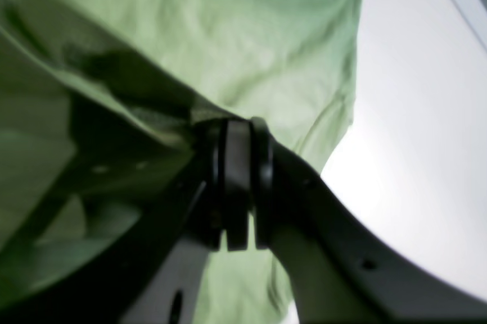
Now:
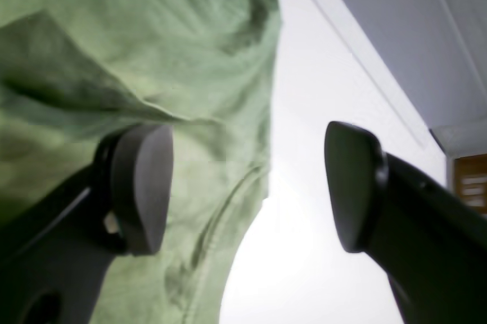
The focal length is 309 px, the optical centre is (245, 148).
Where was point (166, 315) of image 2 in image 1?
hidden
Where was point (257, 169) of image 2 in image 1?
[343, 97]
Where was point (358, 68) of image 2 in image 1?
[450, 6]
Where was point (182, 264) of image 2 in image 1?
hidden
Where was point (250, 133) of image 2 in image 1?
[336, 63]
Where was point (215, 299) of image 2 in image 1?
hidden
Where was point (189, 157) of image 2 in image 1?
[283, 78]
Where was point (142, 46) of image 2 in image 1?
out of view
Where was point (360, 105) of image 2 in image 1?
[449, 46]
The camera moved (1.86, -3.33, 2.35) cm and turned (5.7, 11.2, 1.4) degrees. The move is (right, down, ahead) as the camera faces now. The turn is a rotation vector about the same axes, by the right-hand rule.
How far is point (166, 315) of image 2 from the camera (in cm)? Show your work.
In image 1: hidden, so can't triangulate
Depth by eye ≈ 17.2 cm
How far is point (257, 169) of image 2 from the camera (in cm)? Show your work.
In image 1: (343, 97)
Lens distortion: small
Corrected for the turn = (343, 97) rotated by (-5.7, -11.2, -1.4) degrees = (278, 128)
Parallax in y = 128 − 169 = -41 px
Pixels from centre = 128 − 148 = -20 px
Depth = (focal length × move down − pixels from centre × move ahead) / parallax = (309 × (-3.33) − (-20) × 2.35) / (-41) = (-1028.97 − (-47)) / (-41) = -981.97 / (-41) = 24.0 cm
